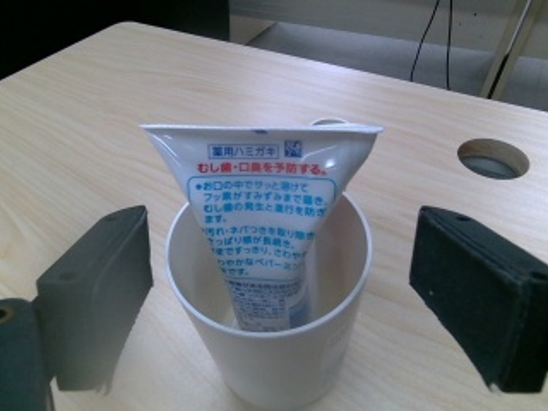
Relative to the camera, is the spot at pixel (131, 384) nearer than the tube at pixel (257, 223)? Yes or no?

no

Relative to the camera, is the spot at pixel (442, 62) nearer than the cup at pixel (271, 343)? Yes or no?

no

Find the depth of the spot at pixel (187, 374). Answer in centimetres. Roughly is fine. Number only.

20

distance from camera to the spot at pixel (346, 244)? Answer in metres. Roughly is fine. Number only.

0.15

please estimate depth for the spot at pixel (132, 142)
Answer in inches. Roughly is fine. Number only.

14

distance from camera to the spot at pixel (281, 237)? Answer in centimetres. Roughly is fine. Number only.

11

